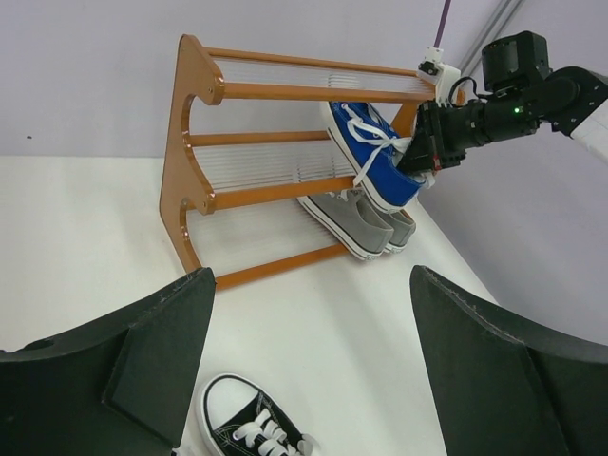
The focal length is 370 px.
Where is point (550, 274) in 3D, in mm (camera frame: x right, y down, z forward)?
(499, 94, 759)

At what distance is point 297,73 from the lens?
0.520 meters

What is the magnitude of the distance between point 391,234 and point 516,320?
58.0 centimetres

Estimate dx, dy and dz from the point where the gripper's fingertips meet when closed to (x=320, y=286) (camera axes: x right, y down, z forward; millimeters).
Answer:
(19, 81, 496)

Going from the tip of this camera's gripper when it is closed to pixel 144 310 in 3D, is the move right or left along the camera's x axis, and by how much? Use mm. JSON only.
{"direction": "left", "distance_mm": 44}

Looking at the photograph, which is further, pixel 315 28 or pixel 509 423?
pixel 315 28

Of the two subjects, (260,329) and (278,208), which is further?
(278,208)

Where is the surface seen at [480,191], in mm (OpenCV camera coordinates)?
(405, -88, 874)

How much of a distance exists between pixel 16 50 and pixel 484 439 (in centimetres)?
66.4

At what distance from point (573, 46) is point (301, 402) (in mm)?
793

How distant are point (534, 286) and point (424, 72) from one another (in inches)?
21.29

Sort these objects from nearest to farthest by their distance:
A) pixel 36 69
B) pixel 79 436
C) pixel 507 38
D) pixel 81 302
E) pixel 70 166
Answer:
pixel 79 436 → pixel 507 38 → pixel 81 302 → pixel 36 69 → pixel 70 166

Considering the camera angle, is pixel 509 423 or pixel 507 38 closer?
pixel 509 423

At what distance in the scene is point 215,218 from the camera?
0.663m

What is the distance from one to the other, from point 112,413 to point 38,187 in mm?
641

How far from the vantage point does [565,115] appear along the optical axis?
0.391 m

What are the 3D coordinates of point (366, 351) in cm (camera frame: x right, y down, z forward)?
(9.1, 19.4, 58.7)

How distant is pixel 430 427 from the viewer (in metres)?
0.537

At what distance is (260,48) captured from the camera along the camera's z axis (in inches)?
24.88

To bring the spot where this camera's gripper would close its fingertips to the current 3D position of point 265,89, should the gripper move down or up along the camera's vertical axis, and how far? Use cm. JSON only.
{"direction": "up", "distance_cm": 18.0}

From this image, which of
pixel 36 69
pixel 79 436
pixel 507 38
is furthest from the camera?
pixel 36 69

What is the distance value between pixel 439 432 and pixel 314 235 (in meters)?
0.387

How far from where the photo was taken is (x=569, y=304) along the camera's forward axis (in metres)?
0.735

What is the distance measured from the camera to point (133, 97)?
60.7cm

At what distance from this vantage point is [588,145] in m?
0.381

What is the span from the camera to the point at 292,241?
0.693 meters

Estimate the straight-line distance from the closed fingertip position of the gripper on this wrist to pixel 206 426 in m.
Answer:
0.351
